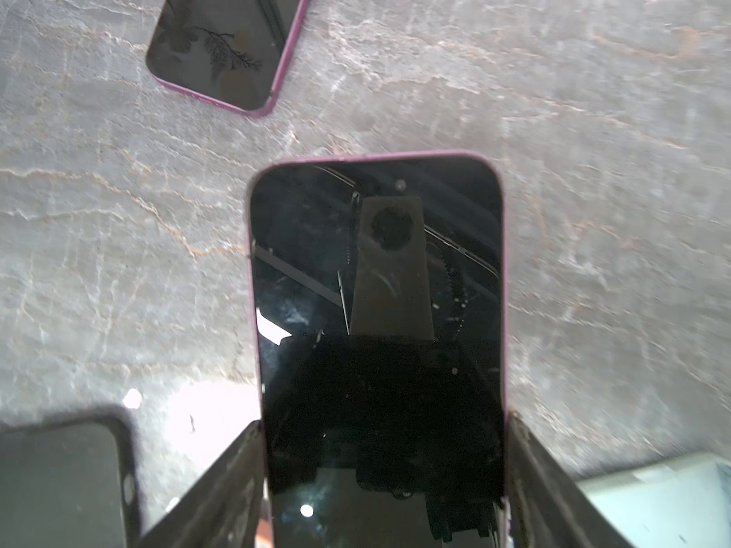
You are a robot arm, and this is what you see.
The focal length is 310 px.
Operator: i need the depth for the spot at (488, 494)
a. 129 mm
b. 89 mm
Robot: b
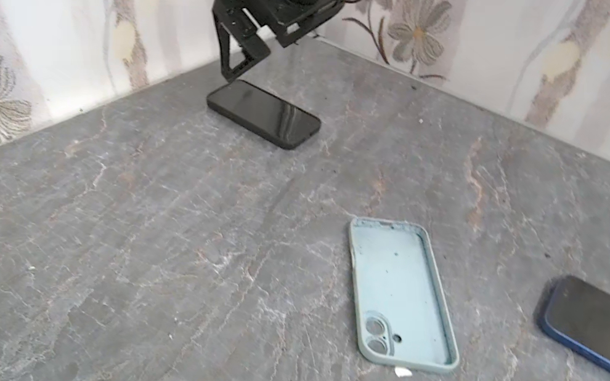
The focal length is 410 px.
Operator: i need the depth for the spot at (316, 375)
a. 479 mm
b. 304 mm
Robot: b
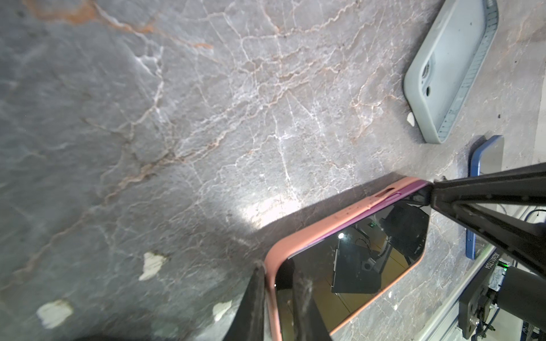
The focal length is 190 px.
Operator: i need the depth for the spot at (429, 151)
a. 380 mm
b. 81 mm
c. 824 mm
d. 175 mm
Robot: d
